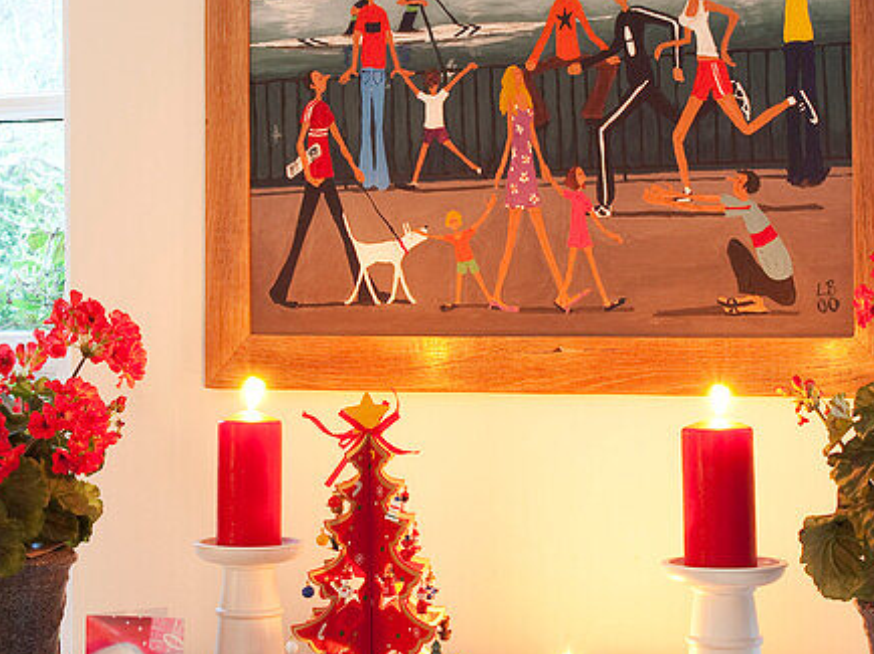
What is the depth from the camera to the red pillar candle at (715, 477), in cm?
150.0
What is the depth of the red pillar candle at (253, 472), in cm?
163.2
